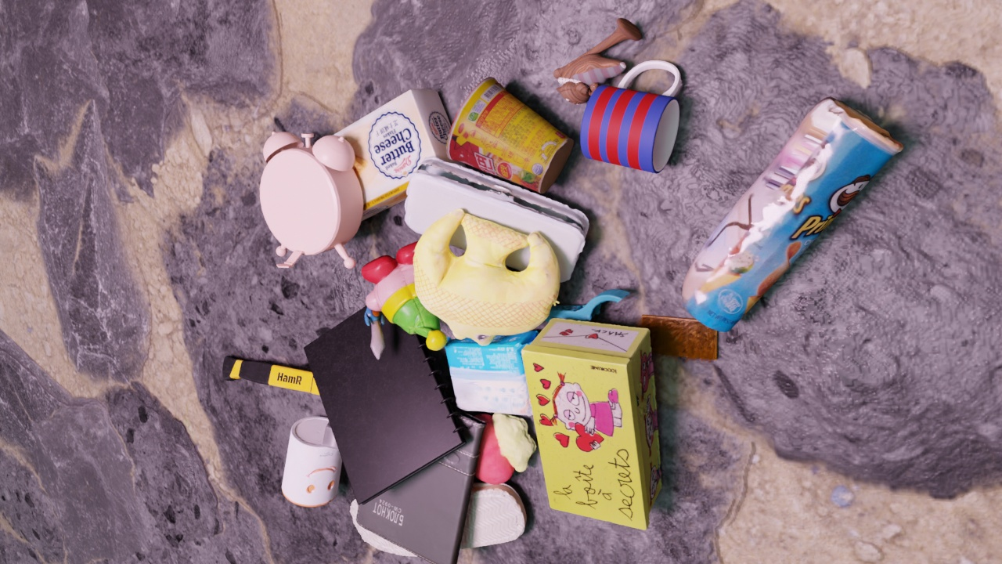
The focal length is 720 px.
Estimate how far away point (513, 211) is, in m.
0.780
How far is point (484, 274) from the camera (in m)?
0.766
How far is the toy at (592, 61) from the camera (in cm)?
74.3
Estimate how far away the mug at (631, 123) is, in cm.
72.0
